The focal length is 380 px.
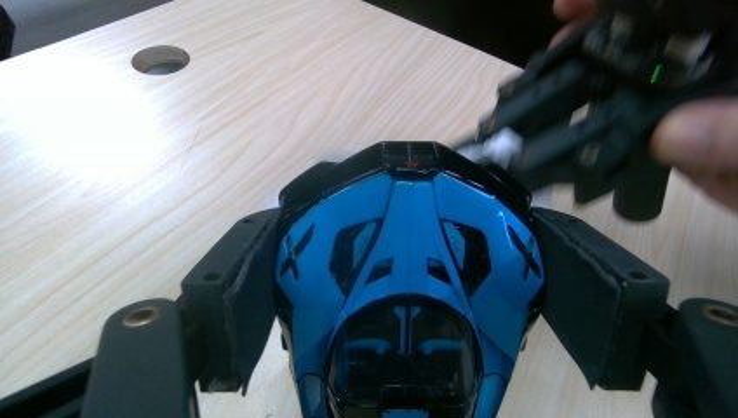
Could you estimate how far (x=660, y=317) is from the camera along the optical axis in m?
0.062

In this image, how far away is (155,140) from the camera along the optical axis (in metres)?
0.286

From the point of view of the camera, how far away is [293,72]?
362mm

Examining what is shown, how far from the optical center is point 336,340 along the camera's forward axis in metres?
0.077

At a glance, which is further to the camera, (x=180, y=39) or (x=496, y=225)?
(x=180, y=39)

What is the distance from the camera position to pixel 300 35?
404mm

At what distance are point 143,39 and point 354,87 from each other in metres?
0.210

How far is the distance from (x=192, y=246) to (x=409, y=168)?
0.202 m

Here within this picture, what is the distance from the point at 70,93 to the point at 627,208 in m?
0.409

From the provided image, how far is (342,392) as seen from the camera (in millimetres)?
78

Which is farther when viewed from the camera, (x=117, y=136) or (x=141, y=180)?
(x=117, y=136)

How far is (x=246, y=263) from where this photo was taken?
7.3cm

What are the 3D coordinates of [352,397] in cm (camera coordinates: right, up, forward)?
(-0.3, -3.9, 7.7)

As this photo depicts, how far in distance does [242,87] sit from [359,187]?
0.991ft

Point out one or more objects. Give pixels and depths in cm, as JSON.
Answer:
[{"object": "glossy blue shell", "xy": [404, 262], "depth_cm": 7.6}]

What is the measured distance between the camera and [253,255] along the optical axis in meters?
0.075

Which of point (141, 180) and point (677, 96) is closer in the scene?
point (677, 96)

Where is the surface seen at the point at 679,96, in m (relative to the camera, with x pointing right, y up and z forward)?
(0.105, 0.038, 0.127)
